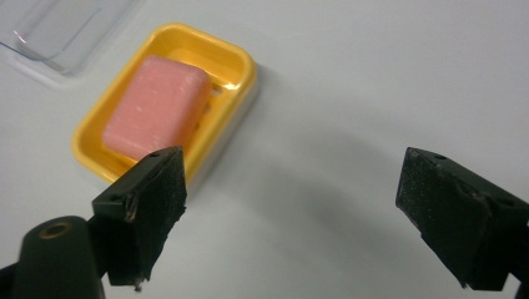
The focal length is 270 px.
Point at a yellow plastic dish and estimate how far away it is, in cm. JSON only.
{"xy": [177, 41], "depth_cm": 22.2}
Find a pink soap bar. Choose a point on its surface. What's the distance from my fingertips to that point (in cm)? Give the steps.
Where the fingertips would meet: at (285, 165), depth ~ 11.2 cm
Pink soap bar: at (152, 121), depth ~ 18.2 cm
Forward = object depth - fingertip depth = 18.2 - 11.2 = 7.0 cm
Right of the fingertips ~ -8.4 cm
Down from the fingertips ~ -2.5 cm
Straight-line distance = sqrt(forward**2 + right**2 + down**2) = sqrt(7.0**2 + (-8.4)**2 + (-2.5)**2) = 11.2 cm
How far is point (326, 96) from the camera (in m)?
0.223
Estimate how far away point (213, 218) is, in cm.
20.0
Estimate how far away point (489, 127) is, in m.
0.203
